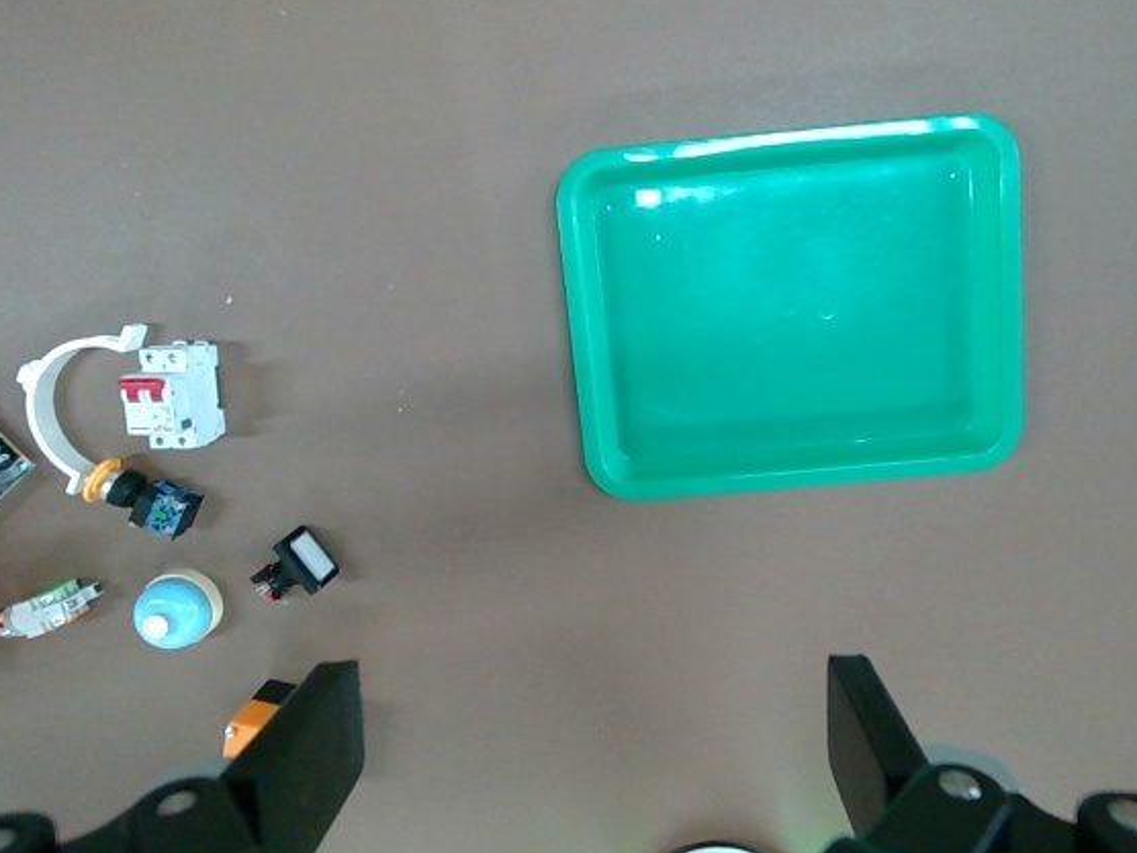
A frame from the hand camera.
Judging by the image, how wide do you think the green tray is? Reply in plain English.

The width across the green tray works out to 0.333 m.

